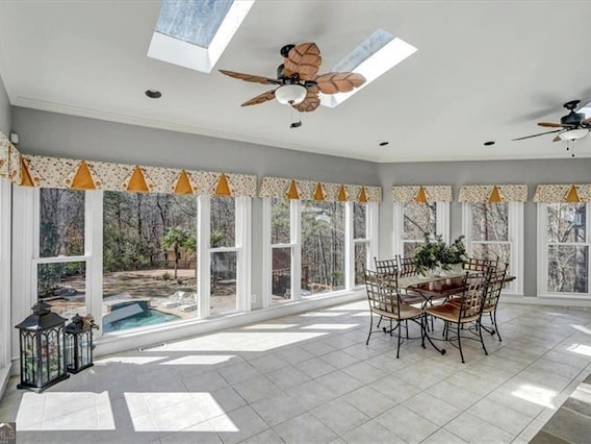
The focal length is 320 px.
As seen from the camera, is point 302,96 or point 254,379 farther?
point 254,379

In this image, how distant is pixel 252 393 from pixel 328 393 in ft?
2.37

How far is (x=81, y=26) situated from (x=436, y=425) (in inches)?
173

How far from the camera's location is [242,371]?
3.41 m

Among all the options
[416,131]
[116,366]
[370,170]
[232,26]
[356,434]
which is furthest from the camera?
[370,170]

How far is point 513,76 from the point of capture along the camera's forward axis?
13.0ft

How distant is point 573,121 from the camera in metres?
4.19

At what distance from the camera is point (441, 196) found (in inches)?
256

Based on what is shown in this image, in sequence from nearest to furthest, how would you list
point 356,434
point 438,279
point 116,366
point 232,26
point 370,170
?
point 356,434
point 232,26
point 116,366
point 438,279
point 370,170

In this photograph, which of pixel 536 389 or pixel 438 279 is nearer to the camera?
pixel 536 389

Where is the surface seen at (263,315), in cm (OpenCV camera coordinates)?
(-53, 152, 515)

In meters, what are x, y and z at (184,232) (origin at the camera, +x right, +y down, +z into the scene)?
(-1.62, 0.16, 4.53)

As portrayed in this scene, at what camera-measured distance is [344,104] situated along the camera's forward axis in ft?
14.7

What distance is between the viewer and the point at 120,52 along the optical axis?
293cm

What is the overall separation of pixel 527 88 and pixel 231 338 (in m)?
5.13

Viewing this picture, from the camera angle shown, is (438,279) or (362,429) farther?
(438,279)

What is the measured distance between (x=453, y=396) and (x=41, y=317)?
3973mm

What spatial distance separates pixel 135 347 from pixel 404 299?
354 cm

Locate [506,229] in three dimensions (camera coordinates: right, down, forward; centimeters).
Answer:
(426, 16, 657)

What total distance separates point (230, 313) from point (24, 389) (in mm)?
2534

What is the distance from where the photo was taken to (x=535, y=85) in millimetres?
4132

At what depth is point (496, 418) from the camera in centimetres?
268

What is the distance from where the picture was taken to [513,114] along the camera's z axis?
488 cm
